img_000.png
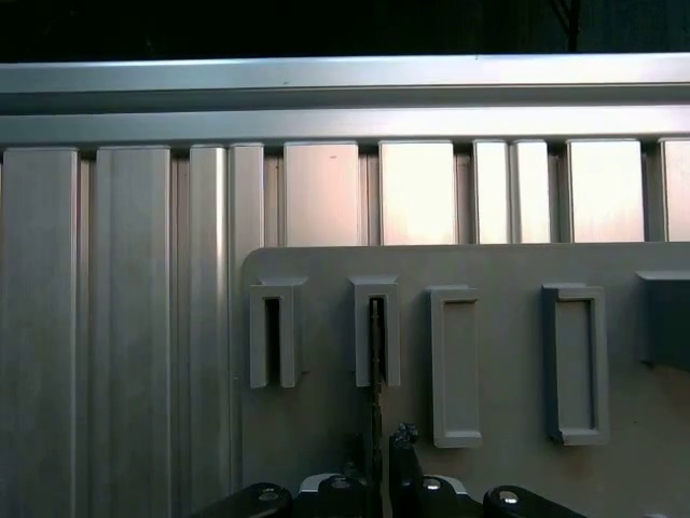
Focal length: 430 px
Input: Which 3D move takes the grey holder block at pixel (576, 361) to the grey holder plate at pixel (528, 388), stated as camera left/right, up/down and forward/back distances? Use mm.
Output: 15 millimeters to the left; 12 millimeters down; 8 millimeters forward
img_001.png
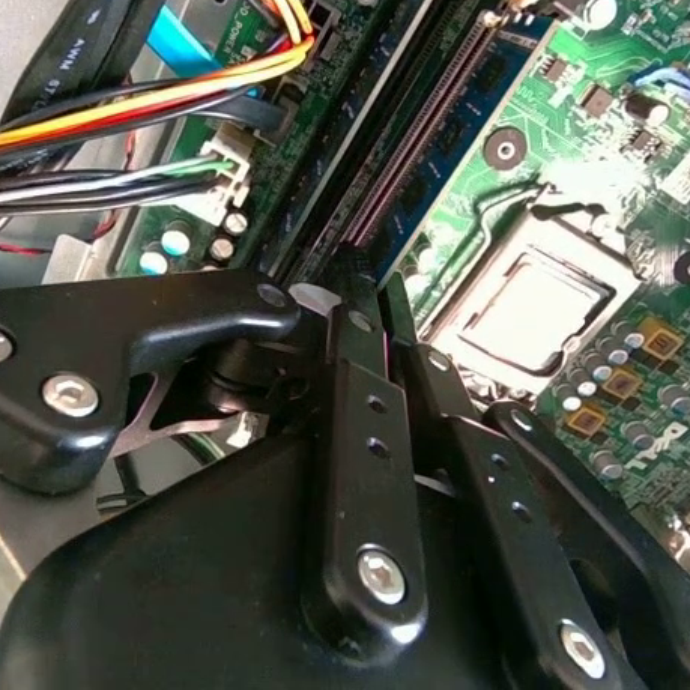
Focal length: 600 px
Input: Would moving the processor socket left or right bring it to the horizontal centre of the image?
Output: Left
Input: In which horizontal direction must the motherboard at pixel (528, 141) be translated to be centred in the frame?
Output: Left
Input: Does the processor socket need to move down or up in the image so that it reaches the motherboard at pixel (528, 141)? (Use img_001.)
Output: Up
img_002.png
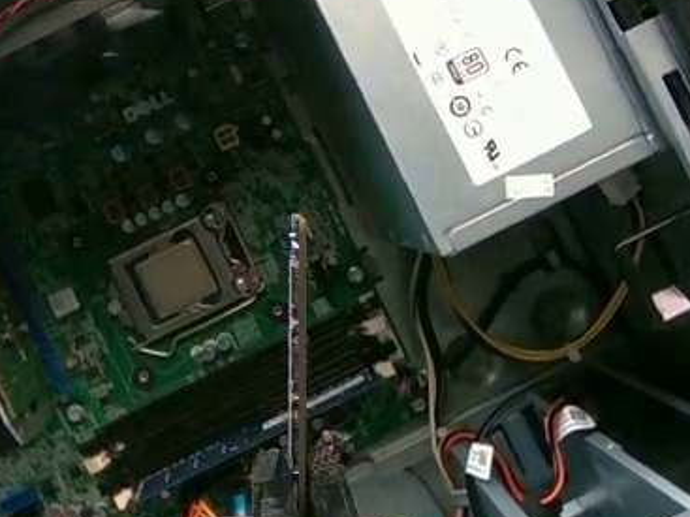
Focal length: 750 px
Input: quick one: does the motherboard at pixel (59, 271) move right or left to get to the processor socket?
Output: Right
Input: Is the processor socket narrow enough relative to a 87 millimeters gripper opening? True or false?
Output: True
